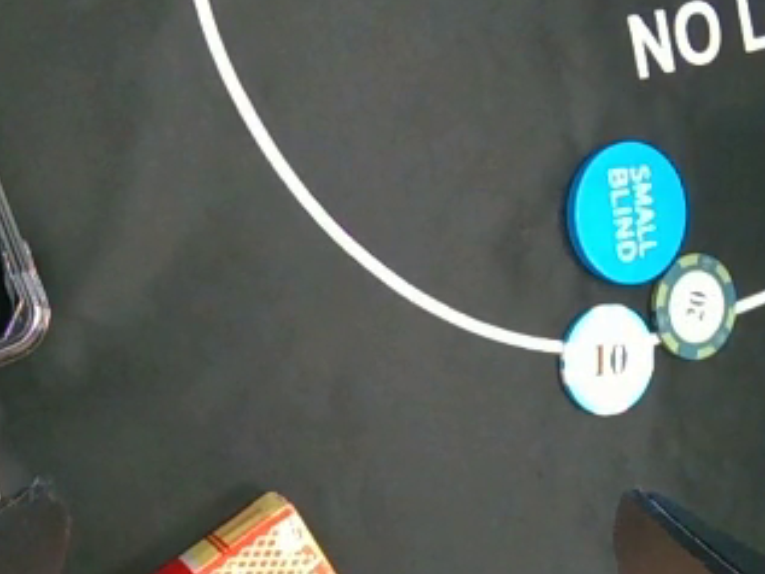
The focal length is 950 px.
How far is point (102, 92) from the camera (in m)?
0.264
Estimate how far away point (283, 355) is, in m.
0.294
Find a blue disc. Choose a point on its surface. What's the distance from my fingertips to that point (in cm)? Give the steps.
Where the fingertips would meet: at (336, 512), depth ≈ 14.9 cm
Blue disc: at (626, 211), depth ≈ 33.7 cm
Ahead = object depth - fingertip depth = 33.7 - 14.9 = 18.8 cm
Right of the fingertips ≈ 9.5 cm
Down from the fingertips ≈ -8.4 cm
Total distance = √(ahead² + right² + down²) = √(18.8² + 9.5² + (-8.4)²) = 22.7 cm
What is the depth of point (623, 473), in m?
0.355
